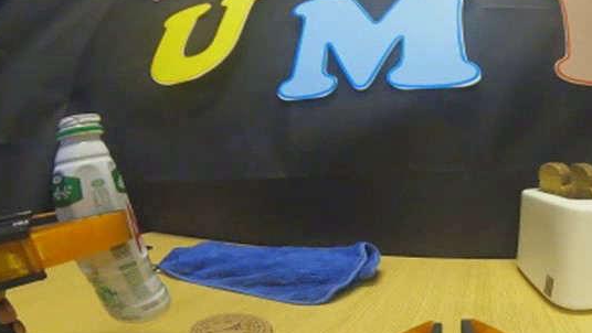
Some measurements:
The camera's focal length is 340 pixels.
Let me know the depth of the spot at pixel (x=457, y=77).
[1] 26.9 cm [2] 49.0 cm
2
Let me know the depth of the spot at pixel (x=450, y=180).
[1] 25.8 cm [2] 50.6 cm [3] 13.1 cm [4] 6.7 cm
2
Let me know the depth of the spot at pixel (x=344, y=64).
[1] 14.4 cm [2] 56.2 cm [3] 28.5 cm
2
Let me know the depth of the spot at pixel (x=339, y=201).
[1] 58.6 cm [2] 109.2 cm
1
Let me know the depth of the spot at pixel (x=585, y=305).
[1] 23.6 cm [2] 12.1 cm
1
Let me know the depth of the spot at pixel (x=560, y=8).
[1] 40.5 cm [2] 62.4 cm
1
